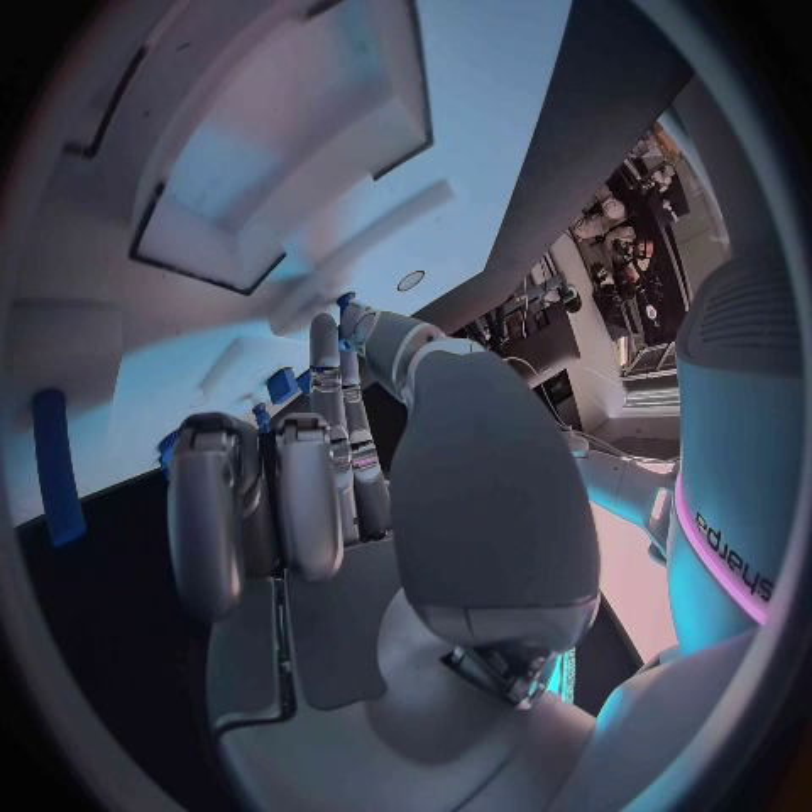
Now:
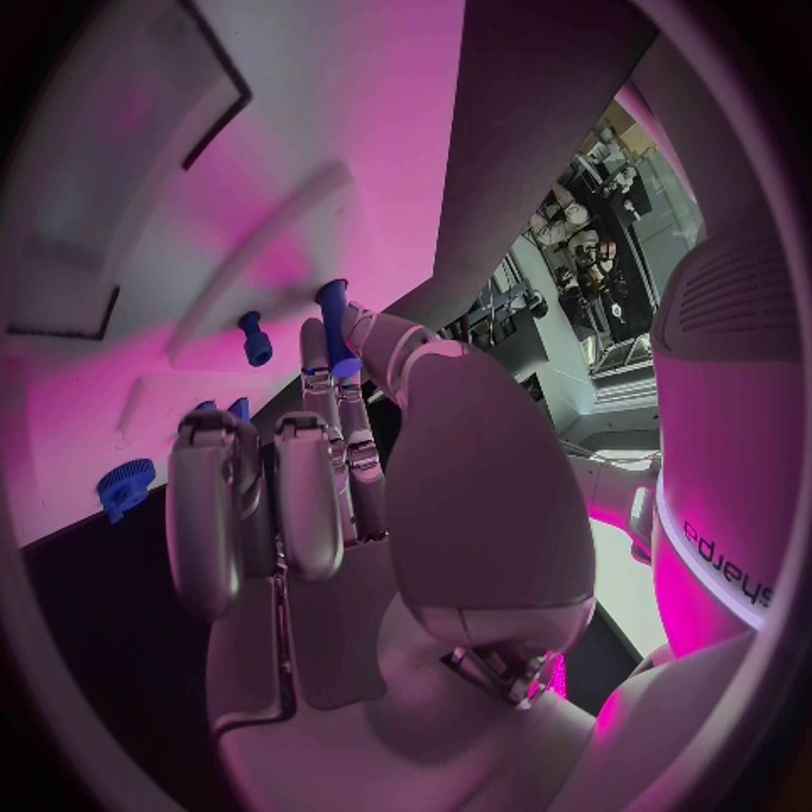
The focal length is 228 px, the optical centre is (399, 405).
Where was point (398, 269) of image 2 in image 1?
[461, 264]
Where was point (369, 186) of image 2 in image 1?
[460, 199]
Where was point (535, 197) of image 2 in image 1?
[578, 203]
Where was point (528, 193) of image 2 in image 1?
[573, 201]
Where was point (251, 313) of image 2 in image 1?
[352, 291]
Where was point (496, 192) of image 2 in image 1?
[547, 201]
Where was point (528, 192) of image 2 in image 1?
[573, 199]
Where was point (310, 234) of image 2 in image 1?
[414, 232]
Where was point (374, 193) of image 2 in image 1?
[462, 205]
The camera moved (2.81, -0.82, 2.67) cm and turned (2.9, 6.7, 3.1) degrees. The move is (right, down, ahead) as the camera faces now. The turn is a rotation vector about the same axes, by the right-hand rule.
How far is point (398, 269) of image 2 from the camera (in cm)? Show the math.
In image 1: (461, 264)
Lens distortion: too large to triangulate
Depth by eye ≈ 16.6 cm
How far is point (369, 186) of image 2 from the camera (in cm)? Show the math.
In image 1: (460, 199)
Lens distortion: too large to triangulate
Depth by eye ≈ 8.1 cm
